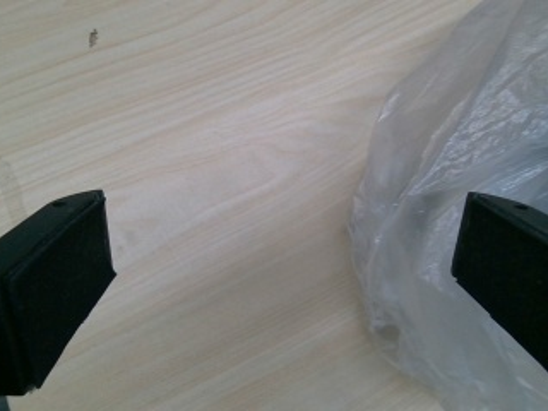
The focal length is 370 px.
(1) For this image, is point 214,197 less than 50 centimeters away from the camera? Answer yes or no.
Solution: yes
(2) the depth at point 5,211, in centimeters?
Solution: 20.5 centimeters
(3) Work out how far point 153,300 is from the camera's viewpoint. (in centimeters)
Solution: 19.5 centimeters
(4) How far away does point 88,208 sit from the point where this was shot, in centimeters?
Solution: 8.4 centimeters
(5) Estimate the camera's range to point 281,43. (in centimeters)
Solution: 25.9 centimeters
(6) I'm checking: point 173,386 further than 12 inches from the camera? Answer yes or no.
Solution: no
